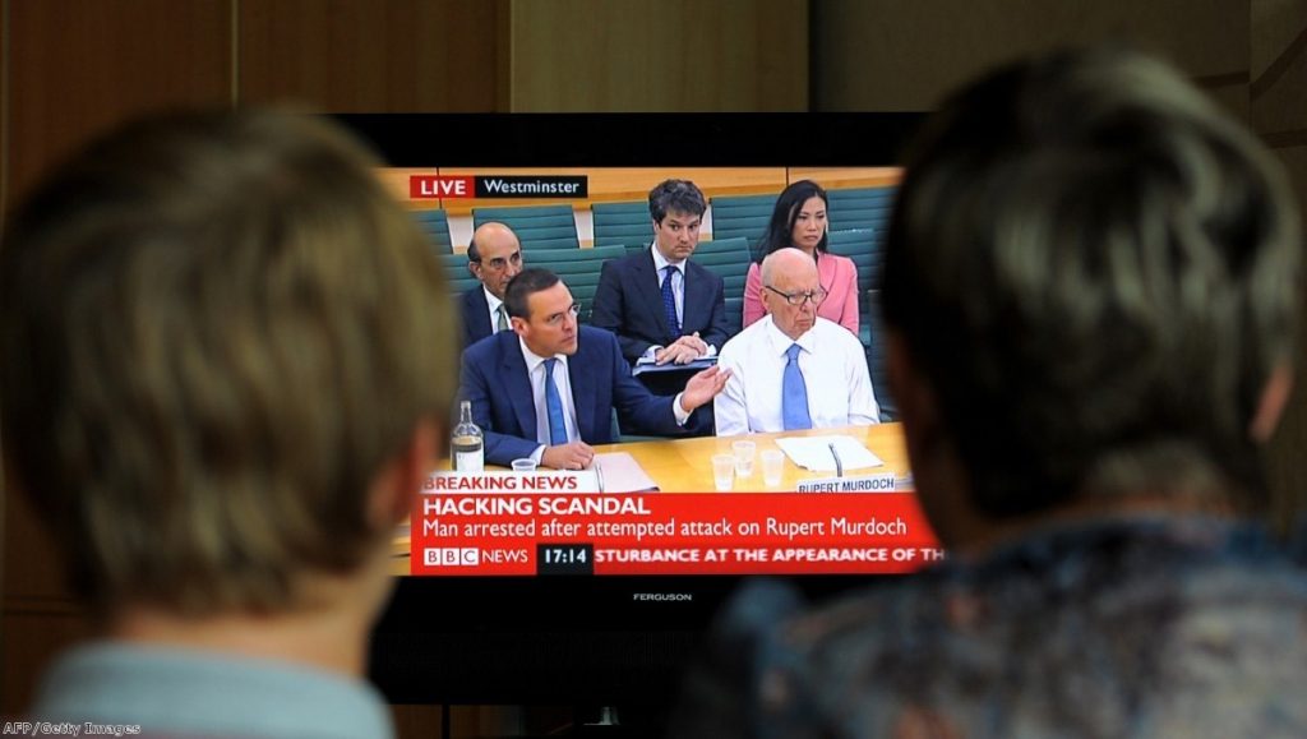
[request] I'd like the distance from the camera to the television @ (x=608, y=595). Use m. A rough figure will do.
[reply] The depth is 2.53 metres.
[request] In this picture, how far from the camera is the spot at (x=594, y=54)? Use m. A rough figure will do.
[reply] It's 3.26 metres away.
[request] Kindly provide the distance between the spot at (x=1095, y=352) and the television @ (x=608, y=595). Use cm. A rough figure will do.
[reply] About 119 centimetres apart.
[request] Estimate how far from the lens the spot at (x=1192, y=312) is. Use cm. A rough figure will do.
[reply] It's roughly 139 centimetres from the lens.
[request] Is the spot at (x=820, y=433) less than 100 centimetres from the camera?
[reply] No.
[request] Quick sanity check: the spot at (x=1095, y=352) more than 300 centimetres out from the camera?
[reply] No.
